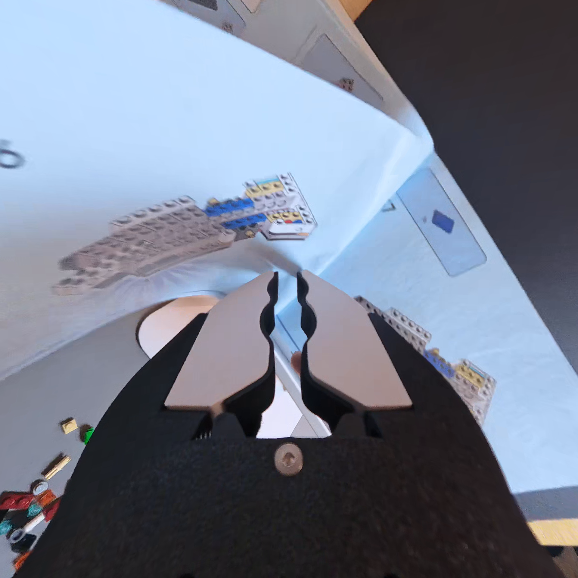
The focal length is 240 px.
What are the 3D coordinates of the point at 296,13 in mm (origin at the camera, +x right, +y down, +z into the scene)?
(4, -135, 118)

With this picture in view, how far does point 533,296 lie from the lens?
0.113 meters

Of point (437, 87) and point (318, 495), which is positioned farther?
point (437, 87)

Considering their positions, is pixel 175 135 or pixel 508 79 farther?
pixel 508 79

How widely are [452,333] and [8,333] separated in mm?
184

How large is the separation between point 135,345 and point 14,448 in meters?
0.105

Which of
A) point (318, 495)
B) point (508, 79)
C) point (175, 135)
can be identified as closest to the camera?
point (318, 495)

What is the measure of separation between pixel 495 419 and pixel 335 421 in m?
0.117

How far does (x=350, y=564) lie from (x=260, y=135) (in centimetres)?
10.3

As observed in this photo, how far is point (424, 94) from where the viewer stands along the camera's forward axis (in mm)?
113

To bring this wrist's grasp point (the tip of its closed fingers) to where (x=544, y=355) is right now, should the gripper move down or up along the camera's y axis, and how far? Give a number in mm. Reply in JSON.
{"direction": "down", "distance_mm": 40}

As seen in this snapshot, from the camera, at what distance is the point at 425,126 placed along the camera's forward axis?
116 mm

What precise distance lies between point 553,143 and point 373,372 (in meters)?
0.123

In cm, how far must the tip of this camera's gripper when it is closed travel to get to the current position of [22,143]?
11.1

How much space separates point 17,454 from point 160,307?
154mm

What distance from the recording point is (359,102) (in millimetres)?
89

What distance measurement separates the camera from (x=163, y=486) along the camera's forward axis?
0.046 meters

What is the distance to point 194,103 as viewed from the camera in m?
0.063

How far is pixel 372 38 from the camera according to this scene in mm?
117

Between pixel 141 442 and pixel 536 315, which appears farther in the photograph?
pixel 536 315

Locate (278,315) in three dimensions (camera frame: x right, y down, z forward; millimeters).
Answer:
(-7, 19, 167)

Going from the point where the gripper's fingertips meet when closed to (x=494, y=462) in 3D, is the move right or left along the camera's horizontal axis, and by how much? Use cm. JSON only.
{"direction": "right", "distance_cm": 4.5}

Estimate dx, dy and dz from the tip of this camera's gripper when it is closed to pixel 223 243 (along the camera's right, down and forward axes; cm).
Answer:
(-2.9, -1.2, -3.7)

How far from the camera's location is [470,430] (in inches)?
2.30

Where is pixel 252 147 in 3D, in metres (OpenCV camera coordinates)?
(-0.012, -0.047, 0.080)

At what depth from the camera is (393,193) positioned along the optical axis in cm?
12.3

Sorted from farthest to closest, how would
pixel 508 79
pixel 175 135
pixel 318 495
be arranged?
pixel 508 79 → pixel 175 135 → pixel 318 495
